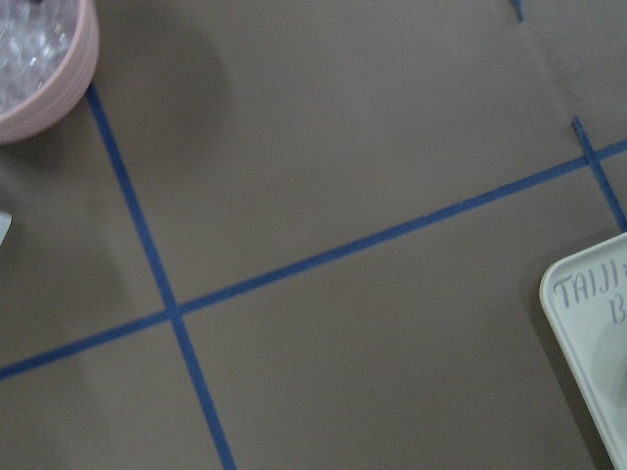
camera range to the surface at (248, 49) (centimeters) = 42
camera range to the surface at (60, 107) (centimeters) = 36
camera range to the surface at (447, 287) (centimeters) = 40
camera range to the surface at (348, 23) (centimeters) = 42
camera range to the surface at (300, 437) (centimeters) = 38
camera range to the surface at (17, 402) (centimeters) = 37
